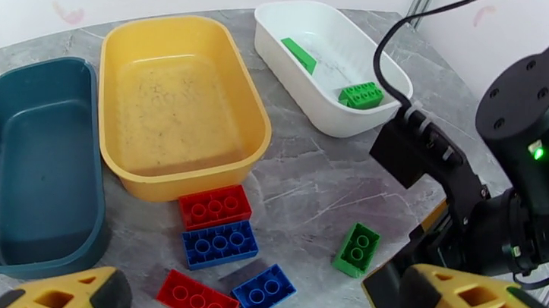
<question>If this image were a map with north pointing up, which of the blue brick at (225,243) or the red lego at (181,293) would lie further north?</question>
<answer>the blue brick</answer>
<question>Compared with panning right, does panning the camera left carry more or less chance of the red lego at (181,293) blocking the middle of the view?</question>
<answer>more</answer>
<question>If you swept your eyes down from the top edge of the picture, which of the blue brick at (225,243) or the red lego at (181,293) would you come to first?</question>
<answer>the blue brick</answer>
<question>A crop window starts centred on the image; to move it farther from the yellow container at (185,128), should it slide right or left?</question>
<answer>right</answer>
